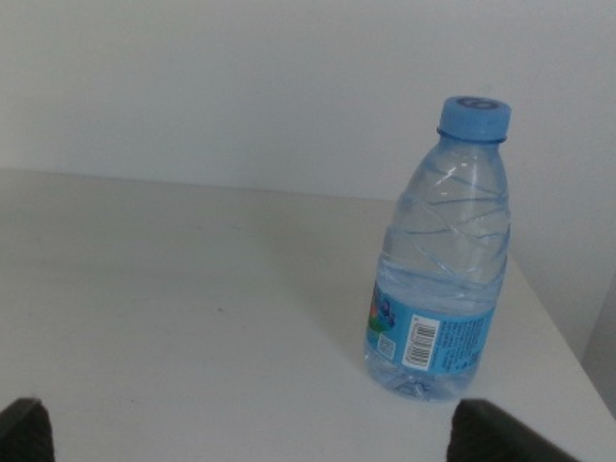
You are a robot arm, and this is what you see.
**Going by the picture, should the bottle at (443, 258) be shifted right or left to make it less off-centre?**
Left.

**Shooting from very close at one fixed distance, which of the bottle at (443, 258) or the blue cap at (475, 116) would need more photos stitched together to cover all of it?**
The bottle.

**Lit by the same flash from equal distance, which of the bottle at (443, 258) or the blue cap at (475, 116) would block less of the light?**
The blue cap.

